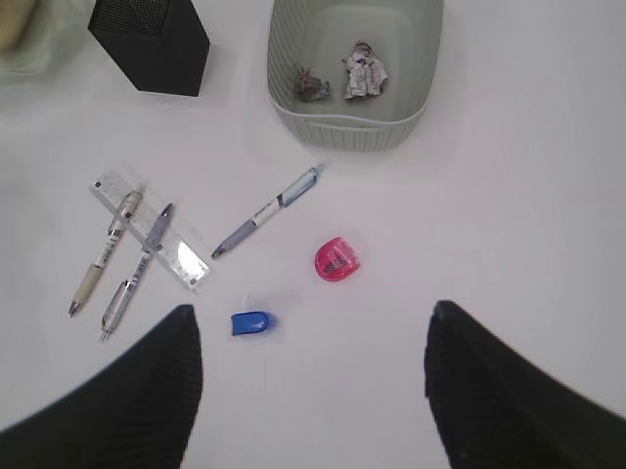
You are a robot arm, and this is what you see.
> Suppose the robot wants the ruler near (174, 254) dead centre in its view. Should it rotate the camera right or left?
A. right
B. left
B. left
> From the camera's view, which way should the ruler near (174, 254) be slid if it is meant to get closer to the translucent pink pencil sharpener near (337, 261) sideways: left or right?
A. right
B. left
A. right
